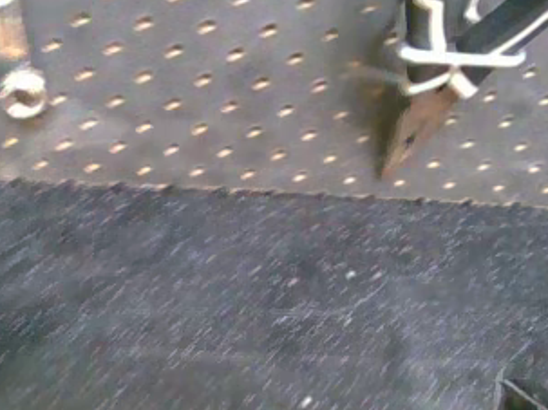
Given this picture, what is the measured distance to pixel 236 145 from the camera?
0.283 meters

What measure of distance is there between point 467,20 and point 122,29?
14.1cm

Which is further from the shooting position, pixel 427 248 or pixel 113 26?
pixel 427 248

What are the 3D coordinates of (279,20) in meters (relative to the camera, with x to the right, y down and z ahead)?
(0.001, -0.075, 0.241)

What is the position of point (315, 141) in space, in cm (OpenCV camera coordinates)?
(1.9, -3.0, 28.6)

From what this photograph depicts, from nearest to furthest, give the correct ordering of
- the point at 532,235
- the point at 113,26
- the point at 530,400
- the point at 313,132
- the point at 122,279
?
1. the point at 530,400
2. the point at 113,26
3. the point at 122,279
4. the point at 313,132
5. the point at 532,235

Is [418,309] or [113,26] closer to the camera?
[113,26]

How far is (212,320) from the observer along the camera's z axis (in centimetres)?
25.3

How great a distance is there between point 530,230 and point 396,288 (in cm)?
8.7

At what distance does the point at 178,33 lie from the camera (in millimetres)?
240

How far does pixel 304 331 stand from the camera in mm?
257

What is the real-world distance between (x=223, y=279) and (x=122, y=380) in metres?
0.065

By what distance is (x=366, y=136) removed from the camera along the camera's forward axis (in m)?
0.287

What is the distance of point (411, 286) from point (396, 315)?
0.019 metres

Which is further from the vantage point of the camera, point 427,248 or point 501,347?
point 427,248

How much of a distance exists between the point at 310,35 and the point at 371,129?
59 millimetres

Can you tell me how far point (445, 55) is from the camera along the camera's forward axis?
0.218 metres

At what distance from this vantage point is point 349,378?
246mm

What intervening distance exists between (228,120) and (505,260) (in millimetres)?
151

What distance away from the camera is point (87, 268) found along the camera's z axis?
25.9 centimetres

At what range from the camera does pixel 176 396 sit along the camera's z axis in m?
0.228

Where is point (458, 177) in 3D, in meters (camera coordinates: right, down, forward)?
(0.091, -0.014, 0.311)

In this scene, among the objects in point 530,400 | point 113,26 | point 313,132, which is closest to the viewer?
point 530,400
